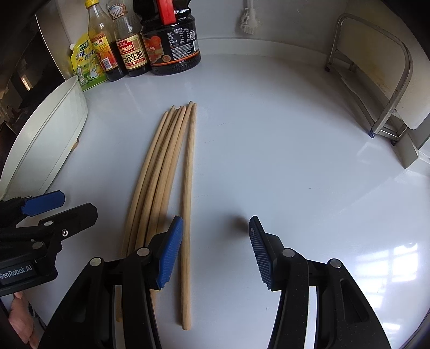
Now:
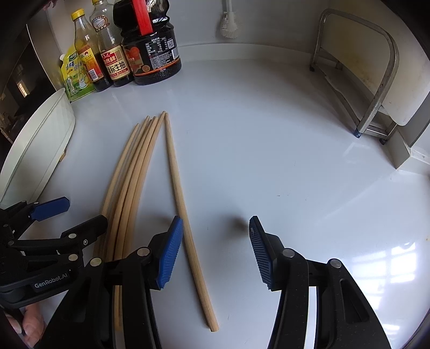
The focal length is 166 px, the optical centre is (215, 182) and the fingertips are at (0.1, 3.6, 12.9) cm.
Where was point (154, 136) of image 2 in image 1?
[183, 125]
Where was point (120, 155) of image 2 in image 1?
[149, 144]
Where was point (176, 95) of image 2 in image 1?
[194, 88]
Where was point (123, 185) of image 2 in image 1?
[153, 175]
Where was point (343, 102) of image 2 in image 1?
[358, 103]
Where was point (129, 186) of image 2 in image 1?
[159, 177]
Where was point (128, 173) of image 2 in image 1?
[157, 162]
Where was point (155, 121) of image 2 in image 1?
[183, 111]
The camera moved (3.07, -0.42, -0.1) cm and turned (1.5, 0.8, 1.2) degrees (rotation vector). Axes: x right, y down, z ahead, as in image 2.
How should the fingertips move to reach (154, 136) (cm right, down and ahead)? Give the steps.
Match in image 1: (183, 125)
Lens distortion: too large to triangulate
Depth ≈ 17.5 cm
Right of the camera ≈ -7.0 cm
Down from the camera ≈ -5.3 cm
Offset = (right, down, depth) - fingertips = (-7.0, -5.3, 17.5) - (0.1, 3.6, 12.9) = (-7.1, -8.9, 4.6) cm
Would the fingertips close on that exact spot? no
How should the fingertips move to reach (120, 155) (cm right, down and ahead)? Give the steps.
Match in image 1: (149, 144)
Lens distortion: too large to triangulate
Depth ≈ 17.4 cm
Right of the camera ≈ -11.5 cm
Down from the camera ≈ -3.3 cm
Offset = (right, down, depth) - fingertips = (-11.5, -3.3, 17.4) - (0.1, 3.6, 12.9) = (-11.6, -6.9, 4.5) cm
Would the fingertips close on that exact spot? no
